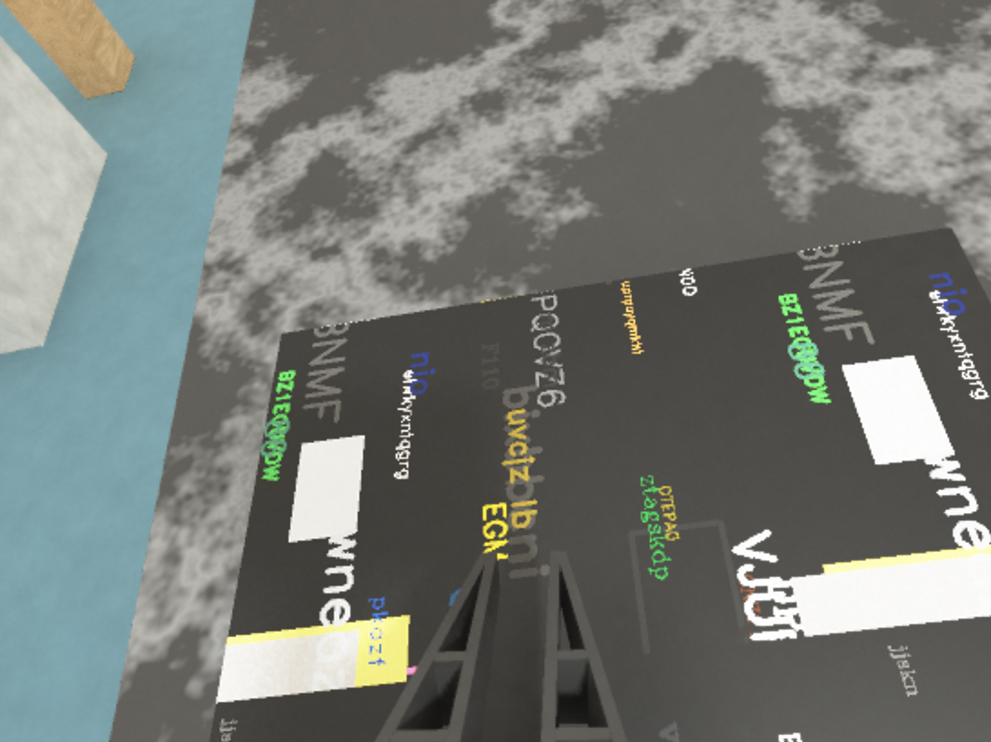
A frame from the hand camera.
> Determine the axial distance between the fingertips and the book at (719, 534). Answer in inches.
1.1
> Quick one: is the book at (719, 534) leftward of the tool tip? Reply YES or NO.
NO
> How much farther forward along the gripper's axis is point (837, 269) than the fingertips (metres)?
0.093
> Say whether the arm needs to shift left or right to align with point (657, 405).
right
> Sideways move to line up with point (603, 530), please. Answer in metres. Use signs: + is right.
+0.018
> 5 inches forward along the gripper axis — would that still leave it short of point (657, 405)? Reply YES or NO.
NO
